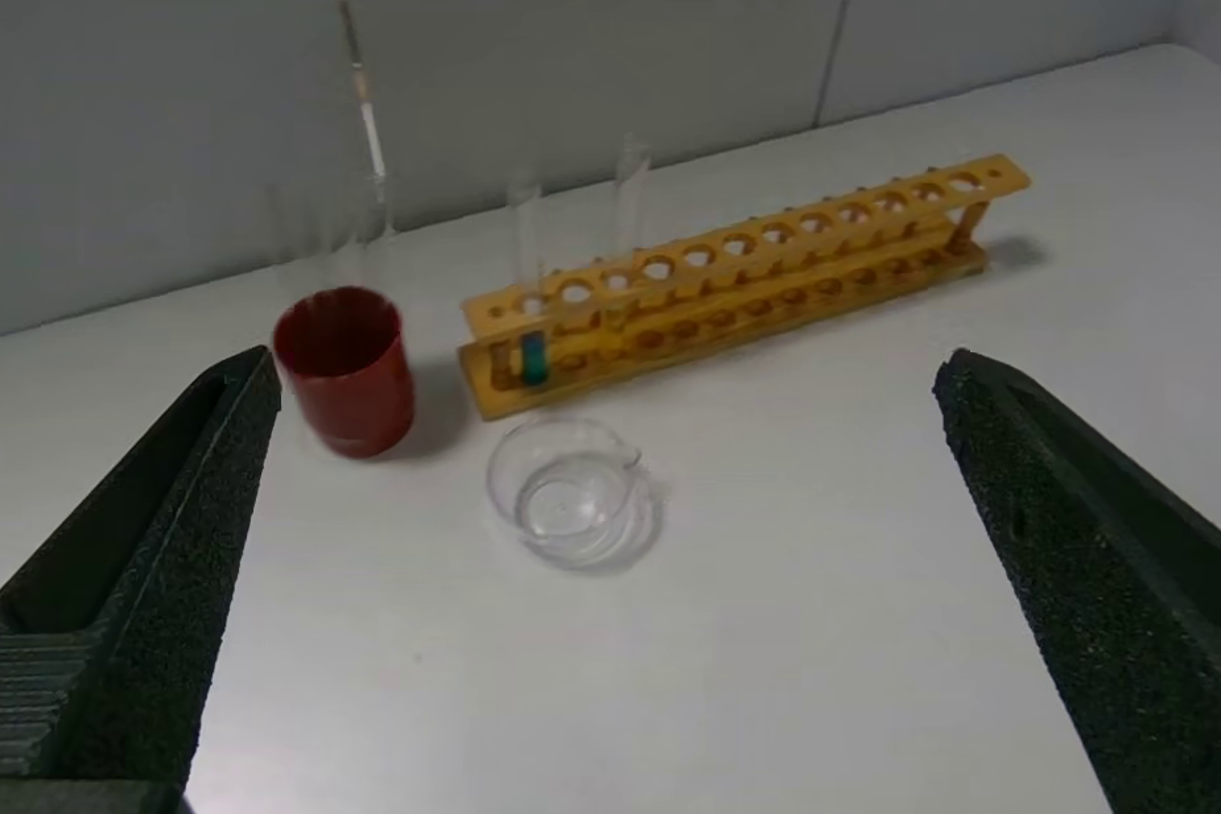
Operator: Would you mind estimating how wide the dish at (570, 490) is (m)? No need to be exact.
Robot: 0.10
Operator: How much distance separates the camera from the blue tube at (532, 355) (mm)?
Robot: 575
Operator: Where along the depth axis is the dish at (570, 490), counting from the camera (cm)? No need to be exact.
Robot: 54
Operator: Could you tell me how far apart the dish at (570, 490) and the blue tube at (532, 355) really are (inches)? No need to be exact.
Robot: 4
